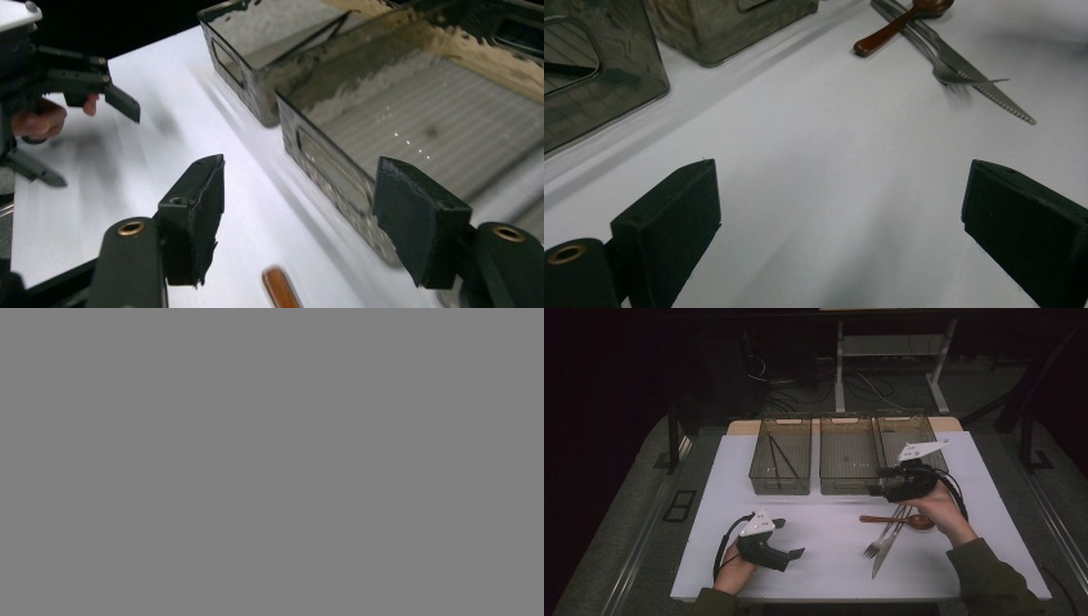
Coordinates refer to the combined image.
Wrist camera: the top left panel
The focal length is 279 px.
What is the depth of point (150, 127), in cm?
33.6
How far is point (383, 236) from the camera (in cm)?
18.6
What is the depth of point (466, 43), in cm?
32.2
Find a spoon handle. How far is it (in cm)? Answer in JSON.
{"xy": [280, 288], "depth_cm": 19.7}
